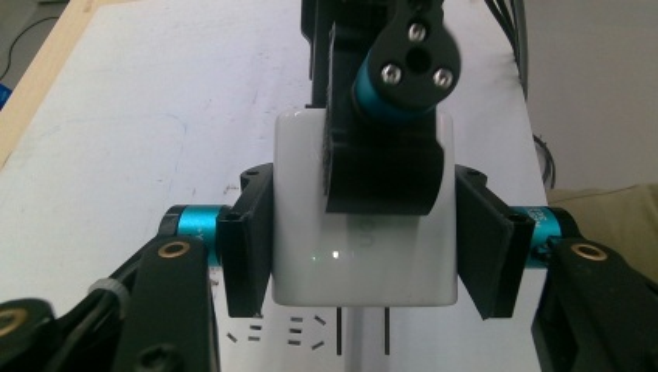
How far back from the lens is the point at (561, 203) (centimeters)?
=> 35.3 cm.
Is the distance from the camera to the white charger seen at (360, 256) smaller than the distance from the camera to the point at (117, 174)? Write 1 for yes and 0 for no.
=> 1
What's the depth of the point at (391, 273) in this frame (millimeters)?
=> 87 mm.
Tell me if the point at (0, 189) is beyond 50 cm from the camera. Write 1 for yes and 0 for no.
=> 0
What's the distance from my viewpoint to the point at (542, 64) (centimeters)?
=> 113.0 cm.
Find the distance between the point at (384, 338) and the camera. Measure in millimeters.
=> 212 mm.
